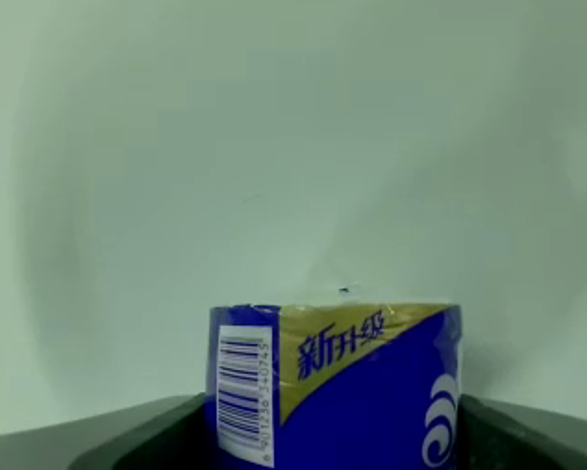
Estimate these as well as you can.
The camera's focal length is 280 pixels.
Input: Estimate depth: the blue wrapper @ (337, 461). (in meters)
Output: 0.047 m
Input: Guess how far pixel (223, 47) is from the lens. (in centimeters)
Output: 16.7 cm
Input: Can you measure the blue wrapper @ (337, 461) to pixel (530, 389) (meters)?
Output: 0.176 m
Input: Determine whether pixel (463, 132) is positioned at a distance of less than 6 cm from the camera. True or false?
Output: false
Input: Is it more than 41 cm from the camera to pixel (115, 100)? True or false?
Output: false
